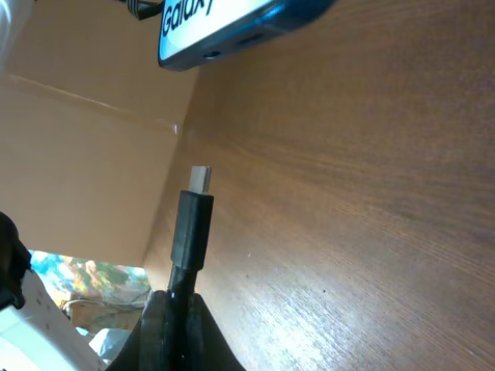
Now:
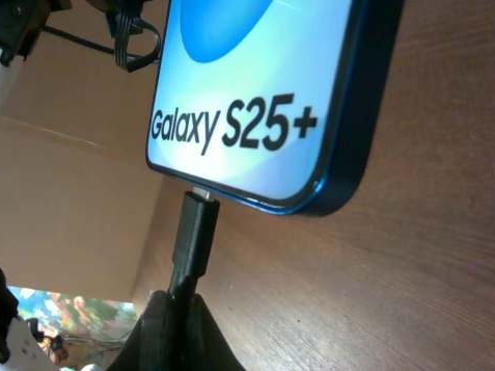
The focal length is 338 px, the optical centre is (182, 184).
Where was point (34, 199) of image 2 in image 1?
[45, 161]
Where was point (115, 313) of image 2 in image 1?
[126, 277]
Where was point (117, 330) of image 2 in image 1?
[128, 294]
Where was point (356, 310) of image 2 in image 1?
[392, 282]
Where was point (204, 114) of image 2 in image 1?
out of view
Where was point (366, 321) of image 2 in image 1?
[404, 294]
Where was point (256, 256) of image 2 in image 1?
[278, 223]
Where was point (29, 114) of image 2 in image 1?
[39, 73]
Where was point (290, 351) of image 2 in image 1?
[312, 322]
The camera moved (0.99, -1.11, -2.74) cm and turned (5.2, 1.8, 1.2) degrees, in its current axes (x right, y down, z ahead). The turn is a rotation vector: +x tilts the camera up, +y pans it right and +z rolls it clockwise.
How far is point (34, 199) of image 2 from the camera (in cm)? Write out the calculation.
In image 1: (45, 161)
Lens distortion: small
With the camera's turn undone = (45, 161) rotated by (-5.2, -1.8, -1.2) degrees = (33, 195)
Shift in y = 195 − 199 = -4 px, too small to triangulate
Estimated depth ≈ 84.3 cm
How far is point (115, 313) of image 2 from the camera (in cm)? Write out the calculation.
In image 1: (126, 277)
Lens distortion: small
With the camera's turn undone = (126, 277) rotated by (-5.2, -1.8, -1.2) degrees = (116, 313)
Shift in x = 116 − 115 = 1 px, too small to triangulate
Estimated depth ≈ 277.1 cm
